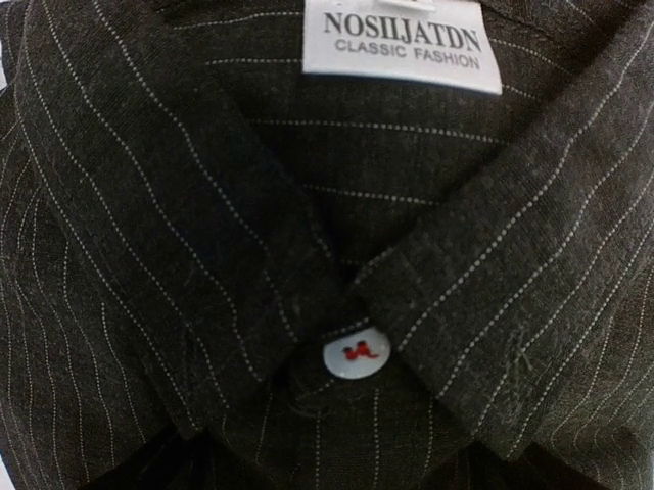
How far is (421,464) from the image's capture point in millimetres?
62

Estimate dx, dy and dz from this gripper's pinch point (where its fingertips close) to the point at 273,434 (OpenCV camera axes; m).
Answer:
(-0.013, -0.015, -0.029)

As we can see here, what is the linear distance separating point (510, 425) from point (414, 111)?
0.211ft

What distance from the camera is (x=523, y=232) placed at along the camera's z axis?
56 millimetres

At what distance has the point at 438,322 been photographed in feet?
0.189

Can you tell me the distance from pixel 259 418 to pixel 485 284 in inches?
2.03

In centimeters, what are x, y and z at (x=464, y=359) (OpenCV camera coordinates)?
(2.3, 1.9, 5.6)

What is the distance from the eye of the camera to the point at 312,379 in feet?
0.203

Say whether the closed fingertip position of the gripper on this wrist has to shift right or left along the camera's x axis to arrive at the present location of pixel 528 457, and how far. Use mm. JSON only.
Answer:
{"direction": "right", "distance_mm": 43}

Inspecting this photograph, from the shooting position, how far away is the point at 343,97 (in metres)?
0.061

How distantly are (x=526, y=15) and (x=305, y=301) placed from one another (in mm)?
81

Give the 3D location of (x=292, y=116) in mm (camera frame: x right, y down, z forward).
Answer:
(-8, -26, 61)

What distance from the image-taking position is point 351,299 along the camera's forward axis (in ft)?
0.198

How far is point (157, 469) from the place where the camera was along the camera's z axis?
6.3 cm

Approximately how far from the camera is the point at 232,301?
0.062 metres

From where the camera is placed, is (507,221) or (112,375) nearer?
(507,221)

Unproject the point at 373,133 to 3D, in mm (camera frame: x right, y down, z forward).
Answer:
(7, -22, 61)

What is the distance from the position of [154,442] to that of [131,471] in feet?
0.042

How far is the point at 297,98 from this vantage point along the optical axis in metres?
0.061

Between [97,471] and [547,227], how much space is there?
143 mm

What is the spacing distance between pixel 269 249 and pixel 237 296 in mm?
11

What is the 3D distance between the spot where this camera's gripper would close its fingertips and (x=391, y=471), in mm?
33
